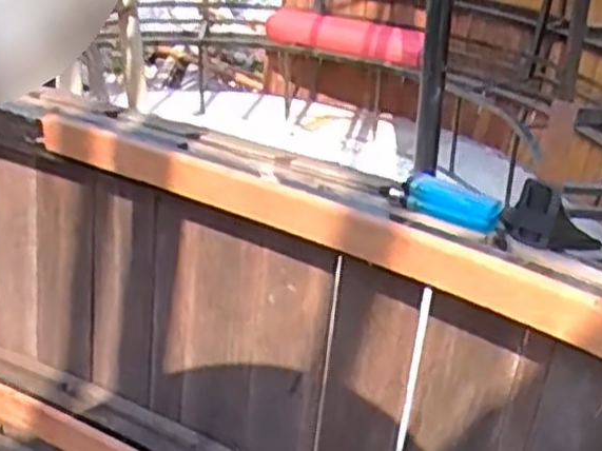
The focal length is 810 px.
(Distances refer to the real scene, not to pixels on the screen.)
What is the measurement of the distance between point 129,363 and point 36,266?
14.6cm

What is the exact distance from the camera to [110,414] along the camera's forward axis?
2.649ft

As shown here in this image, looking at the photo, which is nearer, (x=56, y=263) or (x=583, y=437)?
(x=583, y=437)

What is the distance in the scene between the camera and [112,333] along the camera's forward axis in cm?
86.4

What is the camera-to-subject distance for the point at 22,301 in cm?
88.6

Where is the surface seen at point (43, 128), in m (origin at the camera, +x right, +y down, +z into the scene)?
(-0.231, -0.087, 0.733)

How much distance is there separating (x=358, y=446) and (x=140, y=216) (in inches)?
11.73

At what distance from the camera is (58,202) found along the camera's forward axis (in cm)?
82.5

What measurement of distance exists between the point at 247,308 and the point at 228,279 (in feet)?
0.10

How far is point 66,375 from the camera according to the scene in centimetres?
86.5

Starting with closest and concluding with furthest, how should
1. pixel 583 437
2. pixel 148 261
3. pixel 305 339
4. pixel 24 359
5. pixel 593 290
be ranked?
pixel 593 290 < pixel 583 437 < pixel 305 339 < pixel 148 261 < pixel 24 359

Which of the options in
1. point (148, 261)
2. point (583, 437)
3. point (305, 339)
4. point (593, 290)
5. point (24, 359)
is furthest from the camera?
point (24, 359)

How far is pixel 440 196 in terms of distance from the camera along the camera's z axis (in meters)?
0.59

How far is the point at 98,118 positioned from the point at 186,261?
0.16 metres

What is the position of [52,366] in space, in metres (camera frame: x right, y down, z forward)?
(-0.270, 0.153, 0.887)

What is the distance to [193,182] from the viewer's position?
2.120 ft

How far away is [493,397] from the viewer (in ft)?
1.98

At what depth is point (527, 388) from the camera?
0.58m

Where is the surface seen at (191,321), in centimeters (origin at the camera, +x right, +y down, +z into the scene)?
(-10.4, 9.2, 77.6)

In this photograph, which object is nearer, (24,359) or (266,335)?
(266,335)

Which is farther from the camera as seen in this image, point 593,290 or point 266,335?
point 266,335

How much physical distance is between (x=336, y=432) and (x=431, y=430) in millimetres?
100

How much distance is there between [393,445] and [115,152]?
341 millimetres
